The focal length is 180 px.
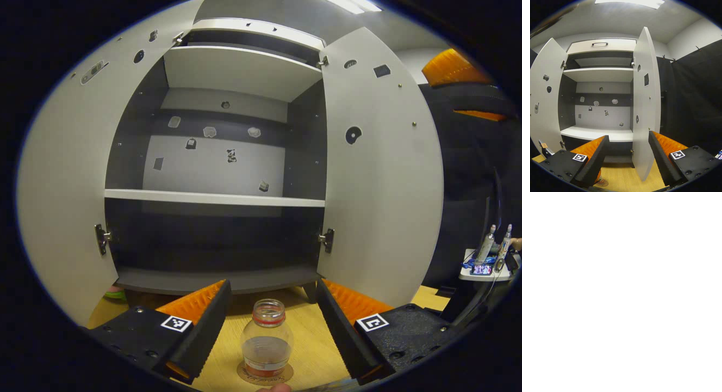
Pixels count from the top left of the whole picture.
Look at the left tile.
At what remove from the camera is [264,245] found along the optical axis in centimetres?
63.6

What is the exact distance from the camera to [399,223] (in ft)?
0.68

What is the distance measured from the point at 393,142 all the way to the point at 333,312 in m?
0.28

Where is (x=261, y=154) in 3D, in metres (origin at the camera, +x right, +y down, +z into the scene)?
(-0.002, -0.168, 0.605)

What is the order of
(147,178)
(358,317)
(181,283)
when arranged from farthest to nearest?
(147,178), (181,283), (358,317)

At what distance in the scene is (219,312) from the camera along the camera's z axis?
10.5cm

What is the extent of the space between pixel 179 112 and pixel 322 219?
0.60 meters

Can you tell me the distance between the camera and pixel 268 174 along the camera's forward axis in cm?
62.4

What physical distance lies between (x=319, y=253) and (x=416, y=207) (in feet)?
0.91

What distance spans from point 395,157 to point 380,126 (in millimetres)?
75

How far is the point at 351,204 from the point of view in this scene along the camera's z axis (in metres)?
0.31

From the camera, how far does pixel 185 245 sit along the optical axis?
21.96 inches

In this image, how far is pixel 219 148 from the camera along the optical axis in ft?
1.83

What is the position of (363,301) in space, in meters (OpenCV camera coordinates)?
(0.070, 0.085, 0.085)

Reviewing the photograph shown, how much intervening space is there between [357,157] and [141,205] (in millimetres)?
632

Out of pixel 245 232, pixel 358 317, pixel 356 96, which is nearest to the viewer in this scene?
pixel 358 317

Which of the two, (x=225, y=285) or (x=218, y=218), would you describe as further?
(x=218, y=218)

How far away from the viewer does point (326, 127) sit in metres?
0.40

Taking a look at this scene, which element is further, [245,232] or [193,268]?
[245,232]

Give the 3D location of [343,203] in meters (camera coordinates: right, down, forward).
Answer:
(0.171, 0.017, 0.333)

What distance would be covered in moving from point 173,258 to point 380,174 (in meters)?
0.60

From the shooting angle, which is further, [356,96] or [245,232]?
[245,232]

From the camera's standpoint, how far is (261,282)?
0.40 m
